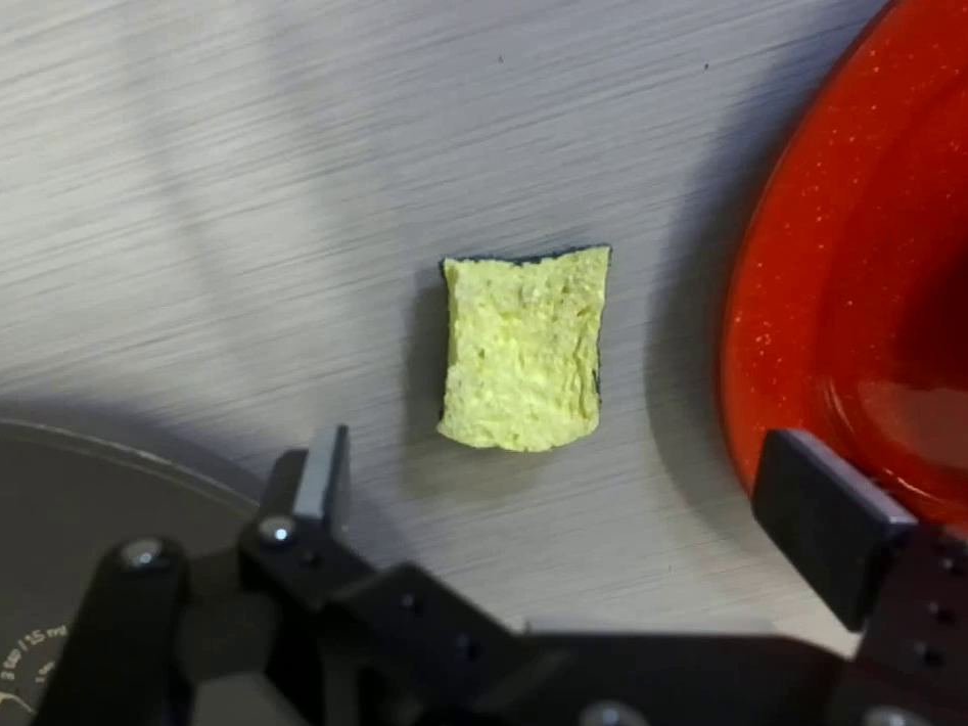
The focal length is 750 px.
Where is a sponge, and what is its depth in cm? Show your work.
Pixel: (521, 354)
Edge pixels: (520, 451), (526, 261)
Apparent span = sqrt((526 - 520)^2 + (451 - 261)^2) = 190 px
Real span: about 6.4 cm
Depth = focal length * real span / apparent span = 750 * 6.4 / 190 = 25.3 cm
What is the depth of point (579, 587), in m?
0.309
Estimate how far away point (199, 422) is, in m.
0.268
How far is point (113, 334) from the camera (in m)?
0.252
